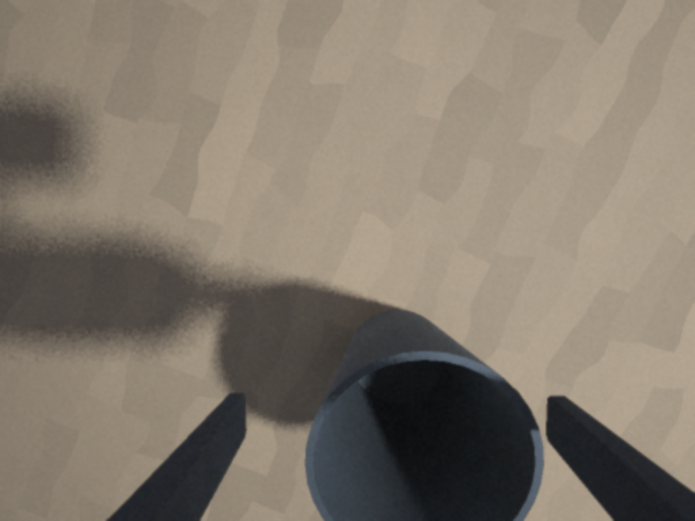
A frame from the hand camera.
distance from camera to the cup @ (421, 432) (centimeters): 21.7
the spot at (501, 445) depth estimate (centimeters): 16.9
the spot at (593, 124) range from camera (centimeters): 22.2
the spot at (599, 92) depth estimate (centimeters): 22.0
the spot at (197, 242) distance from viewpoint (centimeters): 23.7
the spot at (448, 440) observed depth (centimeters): 20.2
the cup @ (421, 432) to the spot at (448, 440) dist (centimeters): 1.9
